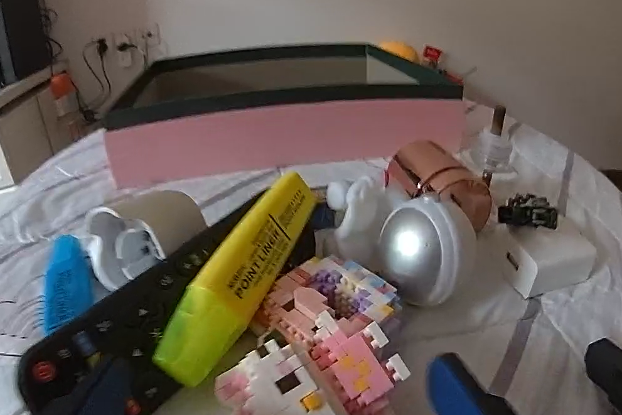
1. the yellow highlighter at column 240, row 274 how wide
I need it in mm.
26 mm
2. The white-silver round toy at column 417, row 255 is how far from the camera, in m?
0.144 m
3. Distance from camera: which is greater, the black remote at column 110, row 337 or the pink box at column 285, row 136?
the pink box
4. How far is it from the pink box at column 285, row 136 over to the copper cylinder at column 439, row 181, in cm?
12.3 cm
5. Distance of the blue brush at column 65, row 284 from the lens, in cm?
16.6 cm
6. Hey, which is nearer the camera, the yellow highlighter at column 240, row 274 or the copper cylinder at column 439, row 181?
the yellow highlighter
